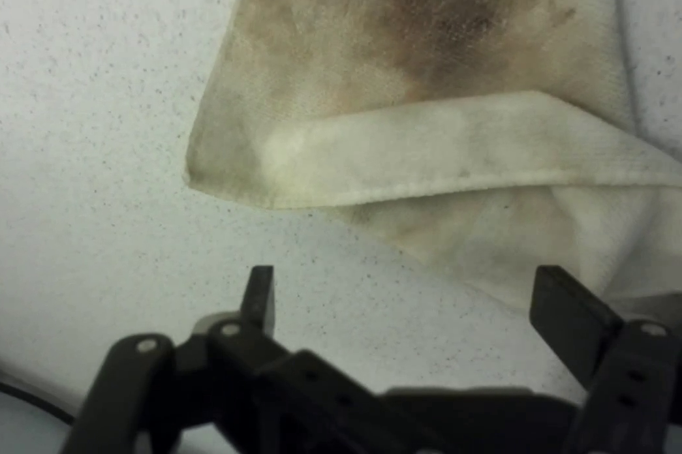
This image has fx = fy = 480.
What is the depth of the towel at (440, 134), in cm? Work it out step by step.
Actual size ≈ 20.7 cm
Endpoints: (198, 110), (671, 157)
Size in pixels = √((671 - 198)² + (157 - 110)²) = 475 px
Distance from the camera = focal length × actual size / size in pixels = 480 × 20.7 / 475 = 20.9 cm
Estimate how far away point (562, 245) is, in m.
0.226
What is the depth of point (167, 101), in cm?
27.6
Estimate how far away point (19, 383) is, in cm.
59.8
